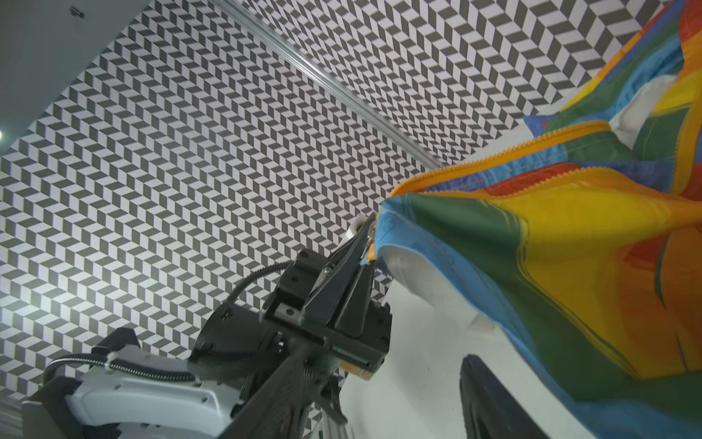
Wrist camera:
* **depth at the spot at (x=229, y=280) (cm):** 65
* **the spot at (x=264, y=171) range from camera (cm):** 71
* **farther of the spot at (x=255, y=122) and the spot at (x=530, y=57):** spot at (x=255, y=122)
